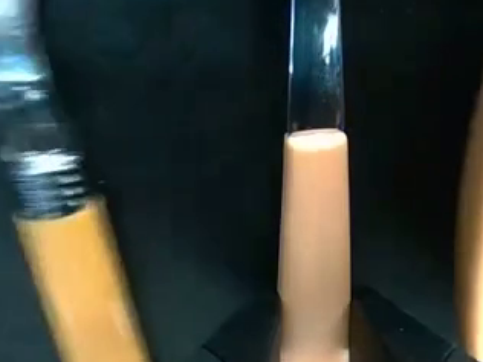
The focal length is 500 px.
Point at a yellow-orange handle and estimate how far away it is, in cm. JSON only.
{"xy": [71, 243], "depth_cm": 9.0}
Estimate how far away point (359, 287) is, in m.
0.103
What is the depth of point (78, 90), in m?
0.083
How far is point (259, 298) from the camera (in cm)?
9.6
